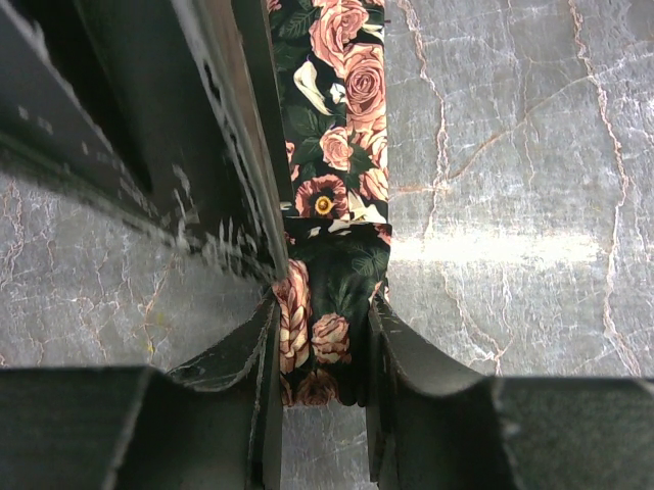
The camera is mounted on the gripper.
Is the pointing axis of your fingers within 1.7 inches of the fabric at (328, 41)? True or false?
false
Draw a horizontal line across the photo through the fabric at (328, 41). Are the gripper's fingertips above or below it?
The gripper's fingertips appear below the fabric at (328, 41) in the photo.
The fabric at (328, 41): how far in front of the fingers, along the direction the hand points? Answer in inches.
2.9 inches in the pointing direction.
